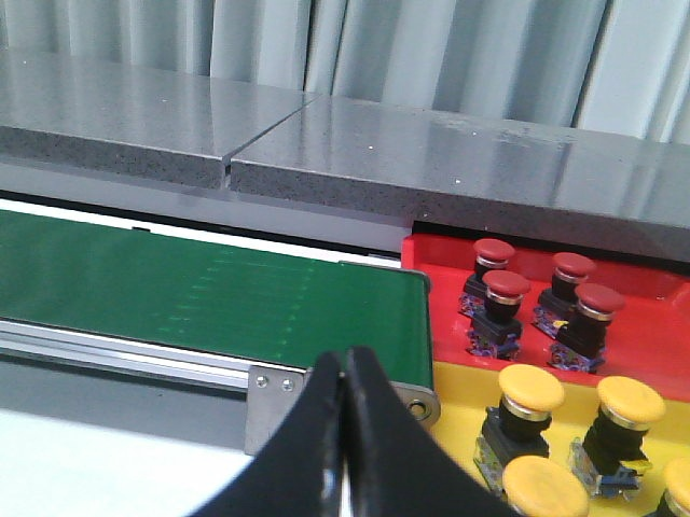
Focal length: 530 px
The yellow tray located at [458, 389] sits 0.40 m from the camera.
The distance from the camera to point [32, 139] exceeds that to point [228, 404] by 0.25 m.
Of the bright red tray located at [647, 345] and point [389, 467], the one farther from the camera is the bright red tray located at [647, 345].
